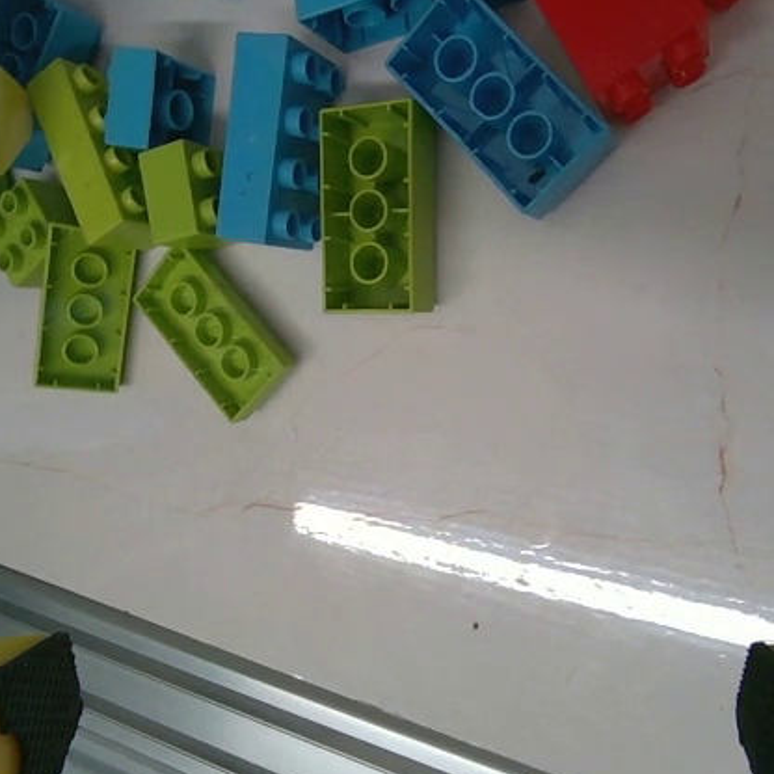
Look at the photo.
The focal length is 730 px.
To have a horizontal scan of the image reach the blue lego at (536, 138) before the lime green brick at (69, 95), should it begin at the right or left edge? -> Right
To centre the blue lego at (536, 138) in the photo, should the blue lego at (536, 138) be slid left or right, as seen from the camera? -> Left
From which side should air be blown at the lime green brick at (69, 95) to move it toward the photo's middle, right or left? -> Left
